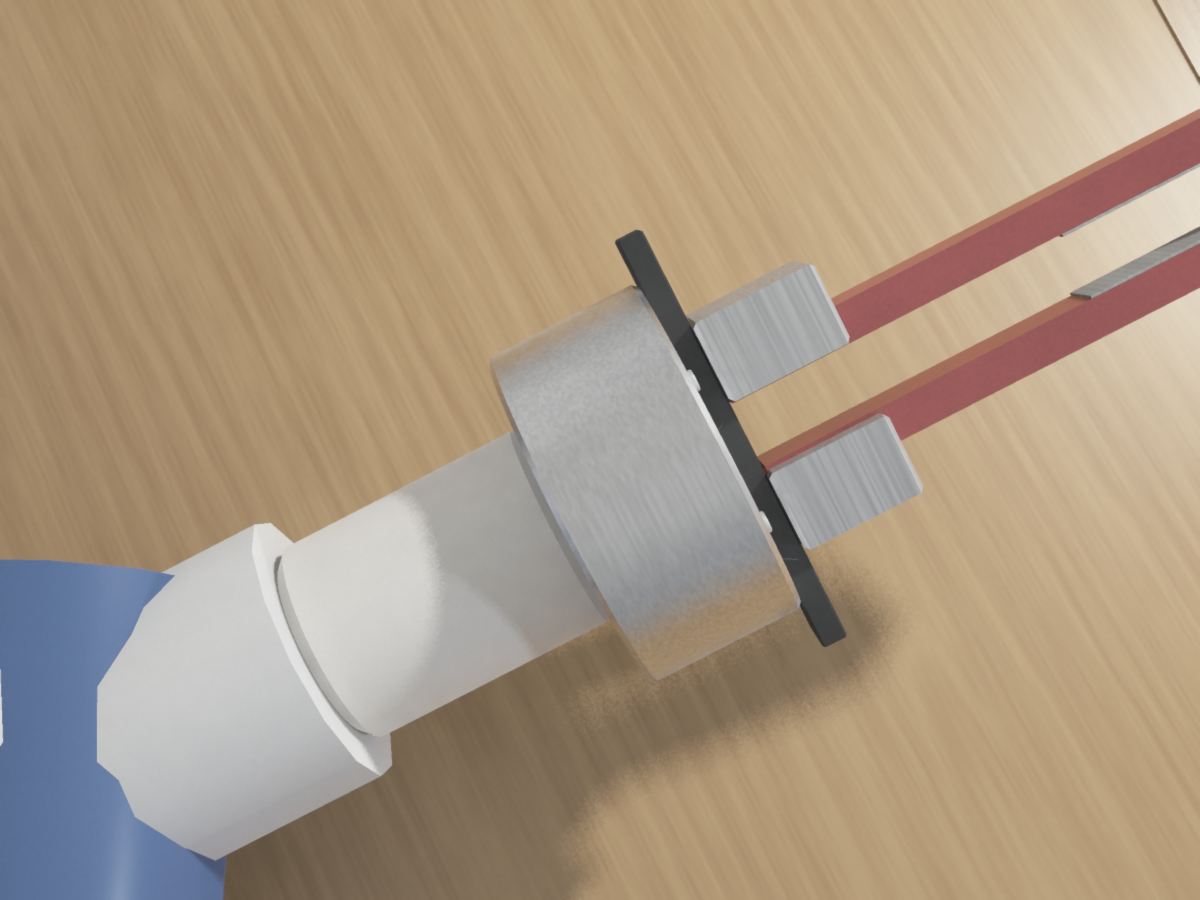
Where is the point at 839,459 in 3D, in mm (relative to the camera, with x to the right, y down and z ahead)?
(51, 2, 350)

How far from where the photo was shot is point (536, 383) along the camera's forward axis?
1.099 ft

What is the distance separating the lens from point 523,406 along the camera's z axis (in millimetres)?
332

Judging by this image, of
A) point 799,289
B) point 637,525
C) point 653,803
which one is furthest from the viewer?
point 653,803

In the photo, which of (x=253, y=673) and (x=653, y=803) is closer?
(x=253, y=673)

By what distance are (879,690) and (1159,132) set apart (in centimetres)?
16.3

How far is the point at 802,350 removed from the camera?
34.6 cm

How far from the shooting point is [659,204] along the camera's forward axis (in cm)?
47.5

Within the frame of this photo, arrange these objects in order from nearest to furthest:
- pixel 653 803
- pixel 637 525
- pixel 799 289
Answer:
pixel 637 525, pixel 799 289, pixel 653 803

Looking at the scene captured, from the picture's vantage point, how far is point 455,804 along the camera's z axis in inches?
16.96

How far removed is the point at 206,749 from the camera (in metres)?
0.34

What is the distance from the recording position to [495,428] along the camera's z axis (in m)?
0.46

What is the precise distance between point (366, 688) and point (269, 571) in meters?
0.03

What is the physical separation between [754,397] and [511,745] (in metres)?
0.12

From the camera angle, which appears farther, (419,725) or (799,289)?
(419,725)

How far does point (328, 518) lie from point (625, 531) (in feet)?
0.50

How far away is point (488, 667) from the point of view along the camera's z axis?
35.1 cm

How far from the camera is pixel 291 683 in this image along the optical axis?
0.33m

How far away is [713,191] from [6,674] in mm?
242

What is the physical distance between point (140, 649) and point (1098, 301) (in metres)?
0.22

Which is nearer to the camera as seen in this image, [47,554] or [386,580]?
[386,580]

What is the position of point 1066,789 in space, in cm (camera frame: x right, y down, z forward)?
(12.2, 8.9, 43.1)

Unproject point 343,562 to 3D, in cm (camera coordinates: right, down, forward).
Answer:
(-5.4, 2.4, 34.6)
